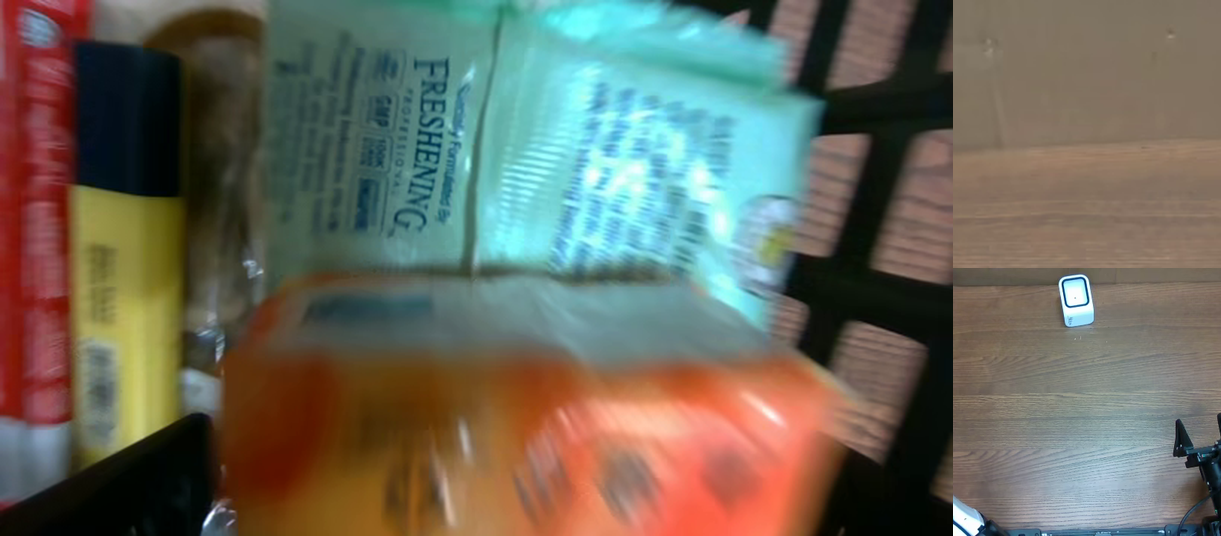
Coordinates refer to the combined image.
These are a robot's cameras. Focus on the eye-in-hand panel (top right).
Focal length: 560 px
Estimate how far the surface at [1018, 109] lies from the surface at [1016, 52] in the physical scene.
About 6.6 cm.
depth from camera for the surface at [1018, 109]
About 63.5 cm.
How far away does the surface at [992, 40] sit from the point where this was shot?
About 60.5 cm.
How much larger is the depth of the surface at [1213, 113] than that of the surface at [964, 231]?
About 12.6 cm.
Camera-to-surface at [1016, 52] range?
About 60.8 cm.
